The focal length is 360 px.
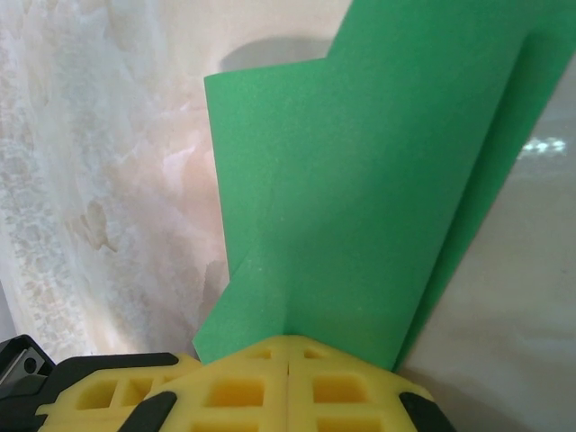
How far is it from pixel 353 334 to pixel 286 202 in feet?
0.108

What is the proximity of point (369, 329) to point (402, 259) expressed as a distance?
0.019m

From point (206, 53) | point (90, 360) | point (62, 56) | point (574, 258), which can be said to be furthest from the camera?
point (62, 56)

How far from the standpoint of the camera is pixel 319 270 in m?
0.080

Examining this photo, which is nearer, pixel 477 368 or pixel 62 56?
pixel 477 368

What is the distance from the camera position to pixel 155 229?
0.460 feet

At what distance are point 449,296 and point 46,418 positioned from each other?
11.3cm

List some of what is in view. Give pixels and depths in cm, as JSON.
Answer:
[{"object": "paper", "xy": [360, 180], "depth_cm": 6.8}]

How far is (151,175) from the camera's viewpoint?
0.132 m

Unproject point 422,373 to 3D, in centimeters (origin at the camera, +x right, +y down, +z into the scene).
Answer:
(2.8, 3.2, 7.3)

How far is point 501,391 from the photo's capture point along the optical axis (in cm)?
6.3

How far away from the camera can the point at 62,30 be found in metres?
0.156

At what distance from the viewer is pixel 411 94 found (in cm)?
5.8

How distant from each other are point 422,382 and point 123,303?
16.1 cm

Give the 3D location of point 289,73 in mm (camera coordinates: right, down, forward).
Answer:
(0, -30, 73)

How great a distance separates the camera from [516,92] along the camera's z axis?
0.164 ft

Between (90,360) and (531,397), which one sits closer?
(531,397)

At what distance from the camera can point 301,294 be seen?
0.278 feet
